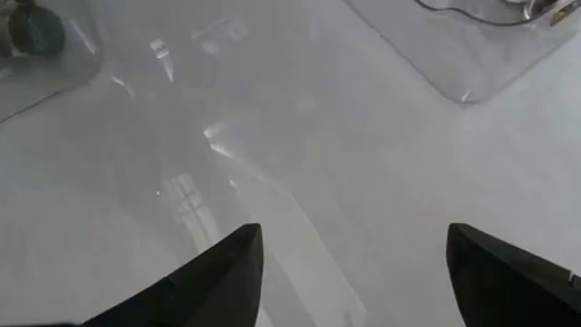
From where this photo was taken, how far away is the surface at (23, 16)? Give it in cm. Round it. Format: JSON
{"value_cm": 39}
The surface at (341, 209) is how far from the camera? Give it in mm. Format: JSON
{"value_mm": 317}
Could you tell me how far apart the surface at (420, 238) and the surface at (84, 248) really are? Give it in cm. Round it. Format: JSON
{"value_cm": 26}
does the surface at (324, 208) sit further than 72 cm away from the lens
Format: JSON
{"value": false}
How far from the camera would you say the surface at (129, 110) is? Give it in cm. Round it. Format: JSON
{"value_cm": 39}
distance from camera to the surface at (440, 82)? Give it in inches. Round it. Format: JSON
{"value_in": 13}
